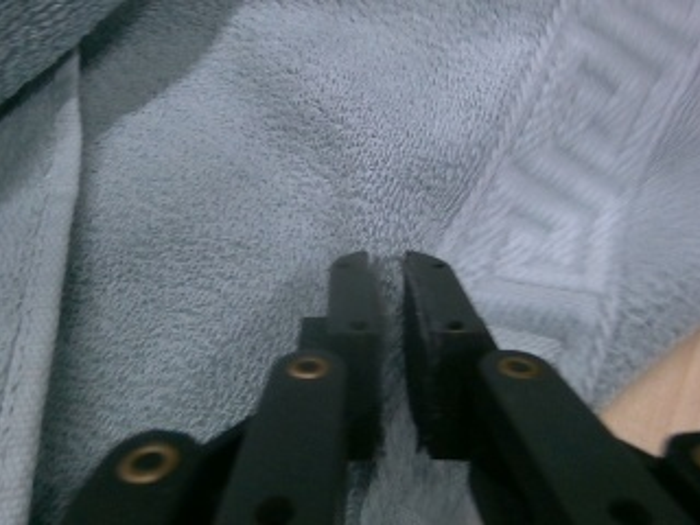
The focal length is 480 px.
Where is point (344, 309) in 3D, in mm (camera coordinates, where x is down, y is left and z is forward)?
(8, 1, 84)

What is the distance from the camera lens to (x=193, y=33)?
140mm

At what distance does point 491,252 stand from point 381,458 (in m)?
0.057

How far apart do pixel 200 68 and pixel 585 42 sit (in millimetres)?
123

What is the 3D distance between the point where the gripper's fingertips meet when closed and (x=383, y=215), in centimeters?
1.8

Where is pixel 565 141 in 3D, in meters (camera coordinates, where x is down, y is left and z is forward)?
(-0.036, -0.064, 0.143)

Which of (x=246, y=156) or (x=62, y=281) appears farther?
(x=246, y=156)

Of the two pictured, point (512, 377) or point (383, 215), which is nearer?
point (512, 377)

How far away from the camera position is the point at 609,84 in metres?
0.156

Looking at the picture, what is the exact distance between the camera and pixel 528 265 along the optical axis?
0.377ft

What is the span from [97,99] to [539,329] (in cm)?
12.7

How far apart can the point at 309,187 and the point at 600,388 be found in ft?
0.254

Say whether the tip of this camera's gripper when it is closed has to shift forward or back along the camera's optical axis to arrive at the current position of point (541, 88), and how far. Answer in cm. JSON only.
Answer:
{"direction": "forward", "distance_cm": 3.2}

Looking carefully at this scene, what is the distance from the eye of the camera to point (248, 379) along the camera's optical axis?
9.1 cm

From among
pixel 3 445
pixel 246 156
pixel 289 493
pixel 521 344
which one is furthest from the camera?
pixel 246 156

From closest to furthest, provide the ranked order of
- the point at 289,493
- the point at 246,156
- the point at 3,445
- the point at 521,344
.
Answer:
the point at 289,493, the point at 3,445, the point at 521,344, the point at 246,156

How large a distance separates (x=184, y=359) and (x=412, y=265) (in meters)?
0.049

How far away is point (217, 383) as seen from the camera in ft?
0.292

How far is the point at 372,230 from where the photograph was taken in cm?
11.1

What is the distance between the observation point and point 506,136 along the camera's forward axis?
0.135 m

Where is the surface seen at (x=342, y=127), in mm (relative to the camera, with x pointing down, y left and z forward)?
(-36, 2, 125)

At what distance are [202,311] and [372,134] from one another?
65 millimetres

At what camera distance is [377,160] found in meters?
0.121

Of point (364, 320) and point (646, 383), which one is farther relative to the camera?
point (646, 383)

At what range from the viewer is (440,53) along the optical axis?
14.7cm

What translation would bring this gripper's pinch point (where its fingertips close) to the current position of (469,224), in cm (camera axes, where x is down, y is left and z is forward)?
(-1.6, -2.2, 0.8)

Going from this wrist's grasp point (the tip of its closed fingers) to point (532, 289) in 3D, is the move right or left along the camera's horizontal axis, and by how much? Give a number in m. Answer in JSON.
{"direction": "right", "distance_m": 0.033}
